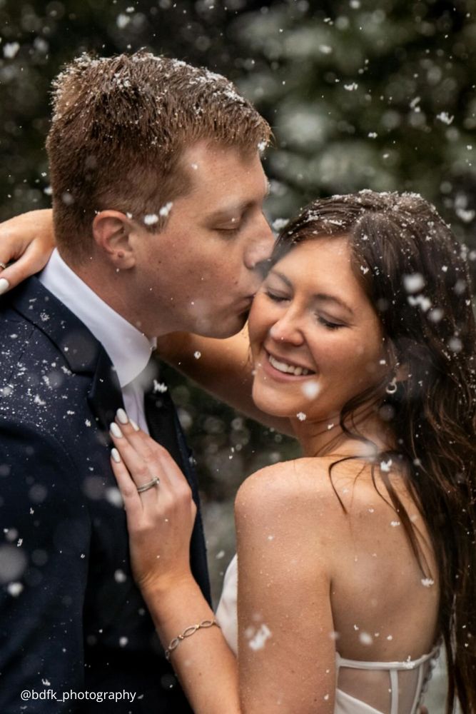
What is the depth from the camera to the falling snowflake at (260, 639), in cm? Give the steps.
Edges: (260, 626), (259, 650)
True size across the line of sight ≈ 5.8 cm
Size in pixels = √((260 − 259)² + (650 − 626)²) = 24 px
Focal length ≈ 1080 px
Distance = focal length × true size / size in pixels = 1080 × 5.8 / 24 = 261.0 cm
